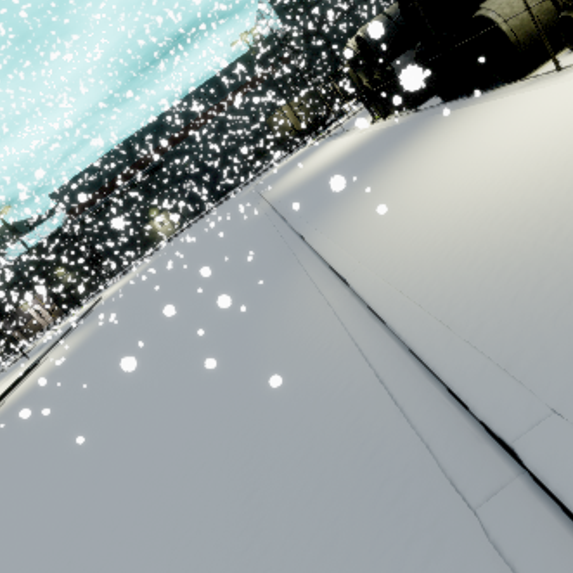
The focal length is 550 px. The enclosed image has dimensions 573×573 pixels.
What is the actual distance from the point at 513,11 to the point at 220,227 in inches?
915

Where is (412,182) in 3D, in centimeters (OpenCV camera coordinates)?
(246, -198, 1044)

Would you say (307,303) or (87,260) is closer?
(307,303)

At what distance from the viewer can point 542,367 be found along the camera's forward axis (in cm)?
349

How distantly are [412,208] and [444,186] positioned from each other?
0.62 m

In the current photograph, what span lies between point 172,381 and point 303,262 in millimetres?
3512

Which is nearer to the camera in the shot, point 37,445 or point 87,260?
point 37,445

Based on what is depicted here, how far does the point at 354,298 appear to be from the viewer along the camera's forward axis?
7642 millimetres

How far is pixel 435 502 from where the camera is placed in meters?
3.51

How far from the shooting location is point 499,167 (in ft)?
25.5

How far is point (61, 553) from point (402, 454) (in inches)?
195

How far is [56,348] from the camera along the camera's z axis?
33.6m

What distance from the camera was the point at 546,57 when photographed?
1296 centimetres

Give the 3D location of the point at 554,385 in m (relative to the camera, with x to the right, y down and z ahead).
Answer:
(1.68, 0.61, 3.28)

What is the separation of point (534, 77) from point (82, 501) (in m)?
12.3

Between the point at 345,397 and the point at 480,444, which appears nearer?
the point at 480,444

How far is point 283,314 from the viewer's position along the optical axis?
31.4 feet

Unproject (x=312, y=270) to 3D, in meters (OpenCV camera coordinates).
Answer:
(0.54, -0.29, 10.46)

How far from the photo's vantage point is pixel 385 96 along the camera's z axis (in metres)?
23.9

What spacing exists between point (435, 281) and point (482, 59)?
7.70 meters

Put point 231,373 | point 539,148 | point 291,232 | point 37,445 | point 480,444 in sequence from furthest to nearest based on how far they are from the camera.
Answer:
point 291,232 > point 37,445 > point 231,373 > point 539,148 > point 480,444

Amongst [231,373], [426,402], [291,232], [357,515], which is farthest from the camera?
[291,232]

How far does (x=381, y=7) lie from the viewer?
61923 millimetres
